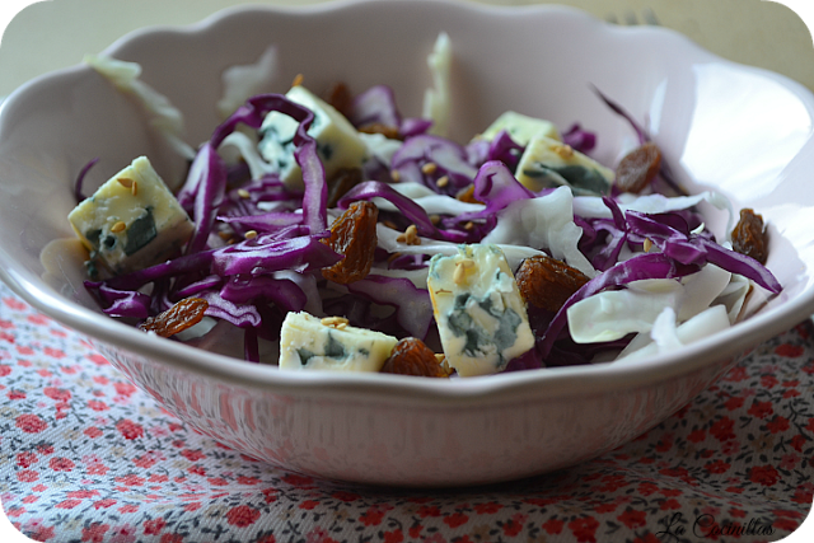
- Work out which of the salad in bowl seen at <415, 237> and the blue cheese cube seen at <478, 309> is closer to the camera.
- The blue cheese cube.
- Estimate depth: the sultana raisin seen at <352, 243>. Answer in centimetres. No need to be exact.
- Maybe 24 cm.
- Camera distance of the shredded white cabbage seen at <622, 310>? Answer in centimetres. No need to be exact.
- I'd say 22 cm.
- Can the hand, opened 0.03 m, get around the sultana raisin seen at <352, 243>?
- yes
